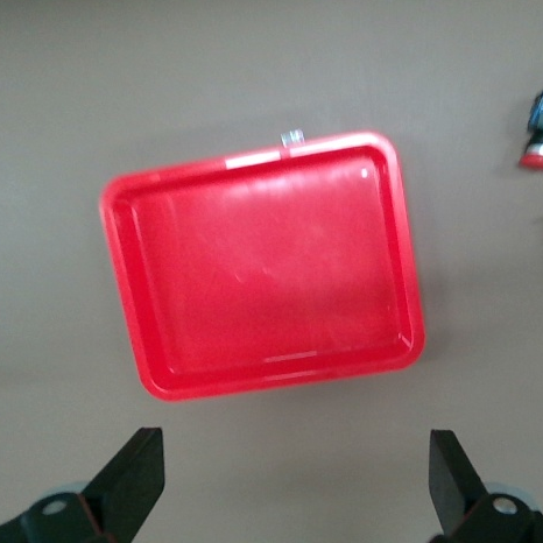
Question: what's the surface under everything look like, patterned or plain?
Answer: plain, smooth grey

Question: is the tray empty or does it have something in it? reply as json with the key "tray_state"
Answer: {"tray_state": "empty"}

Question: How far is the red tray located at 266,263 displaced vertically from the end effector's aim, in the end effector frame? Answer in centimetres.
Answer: 3.6 cm up

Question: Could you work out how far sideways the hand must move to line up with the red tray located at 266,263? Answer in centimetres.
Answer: 6.0 cm to the left

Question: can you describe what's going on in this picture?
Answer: a shiny red rectangular tray sits slightly tilted on a plain grey surface, with a small clear or silvery bit poking out at its top edge. two dark gripper fingers come in from the bottom corners, and a small blue and red object is cut off at the right edge.

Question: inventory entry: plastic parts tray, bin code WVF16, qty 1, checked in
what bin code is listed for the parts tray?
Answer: the bin code listed is WVF16.

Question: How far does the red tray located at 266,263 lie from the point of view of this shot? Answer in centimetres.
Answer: 52.4 cm

